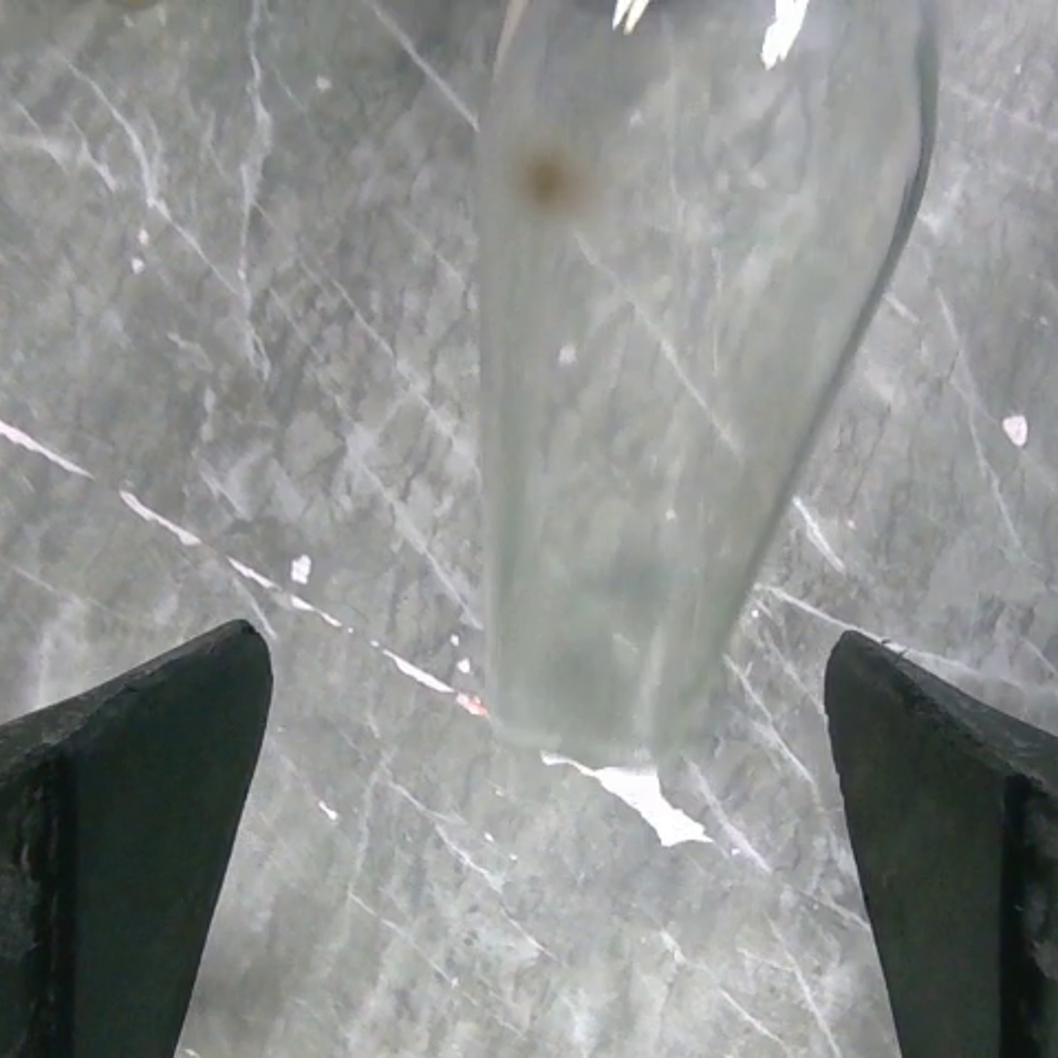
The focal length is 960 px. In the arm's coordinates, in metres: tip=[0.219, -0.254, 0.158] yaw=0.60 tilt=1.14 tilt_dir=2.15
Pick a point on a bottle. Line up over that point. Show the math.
Bottle: at (706, 148)
Where the gripper would land: (539, 714)
Error right in the image: about 0.056 m
Error up in the image: about 0.202 m
Image right, in the arm's axes = (cos(yaw), sin(yaw)) = (cos(0.60), sin(0.60)) = (0.825, 0.565)
Image up, in the arm's axes = (-sin(yaw), cos(yaw)) = (-0.565, 0.825)
Move = error right * image right + error up * image up = 0.056 * (0.825, 0.565) + 0.202 * (-0.565, 0.825) = (-0.068, 0.198) m
Goal = tip + move = (0.219, -0.254) + (-0.068, 0.198) = (0.151, -0.056) m
Distance to move = sqrt((-0.068)^2 + 0.198^2) = 0.209 m
Lined up before the move (within 0.02 m)? 0.209 >= 0.02, so no
